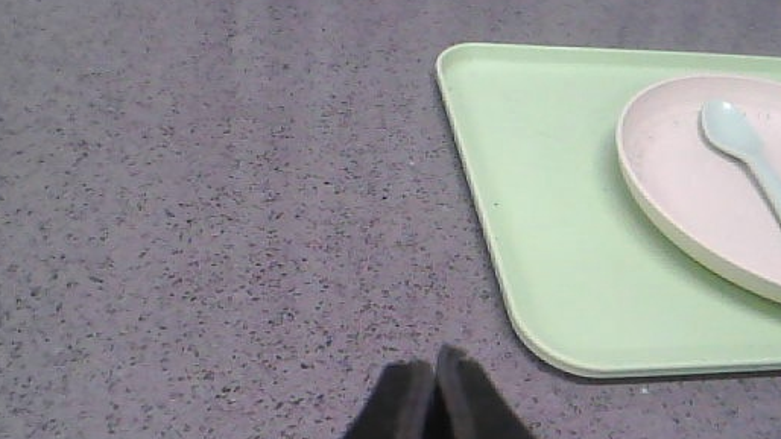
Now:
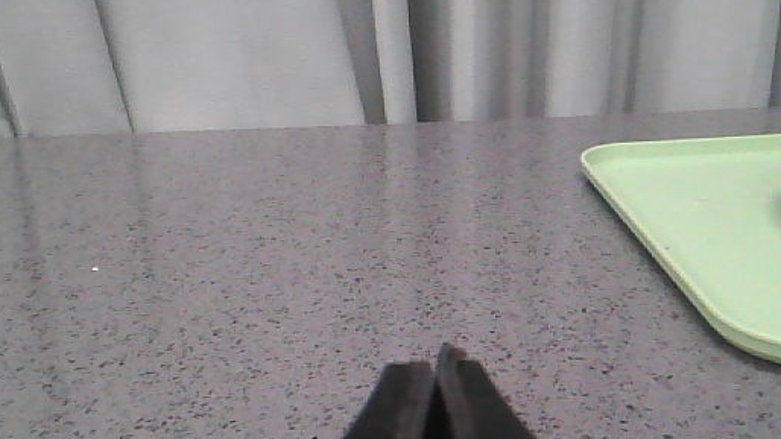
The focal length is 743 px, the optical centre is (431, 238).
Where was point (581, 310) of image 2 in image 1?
[404, 283]
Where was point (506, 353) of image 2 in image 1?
[327, 338]
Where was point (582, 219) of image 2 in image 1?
[426, 148]
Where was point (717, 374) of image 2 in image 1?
[506, 374]
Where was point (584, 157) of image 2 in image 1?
[441, 59]
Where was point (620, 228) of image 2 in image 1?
[459, 166]
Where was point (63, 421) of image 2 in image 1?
out of view
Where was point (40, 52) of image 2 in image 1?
out of view
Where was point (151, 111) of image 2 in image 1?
out of view
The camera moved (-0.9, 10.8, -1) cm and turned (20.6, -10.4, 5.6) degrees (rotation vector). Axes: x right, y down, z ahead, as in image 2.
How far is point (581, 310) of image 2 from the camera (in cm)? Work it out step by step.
Match in image 1: (404, 283)
Lens distortion: small
With the camera's turn undone = (404, 283) rotated by (-20.6, 10.4, -5.6) degrees = (564, 568)
Parallax in y = 568 - 310 = 258 px
Pixels from centre = 568 - 238 = 330 px
Depth = (focal length · move down - pixels from centre · move ahead) / parallax = (743 · 10.8 - 330 · (-1)) / 258 = (8024.4 - (-330)) / 258 = 8354.4 / 258 = 32.4 cm
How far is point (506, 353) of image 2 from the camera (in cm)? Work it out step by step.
Match in image 1: (327, 338)
Lens distortion: small
With the camera's turn undone = (327, 338) rotated by (-20.6, 10.4, -5.6) degrees = (485, 640)
Parallax in y = 640 - 353 = 287 px
Pixels from centre = 640 - 238 = 402 px
Depth = (focal length · move down - pixels from centre · move ahead) / parallax = (743 · 10.8 - 402 · (-1)) / 287 = (8024.4 - (-402)) / 287 = 8426.4 / 287 = 29.4 cm
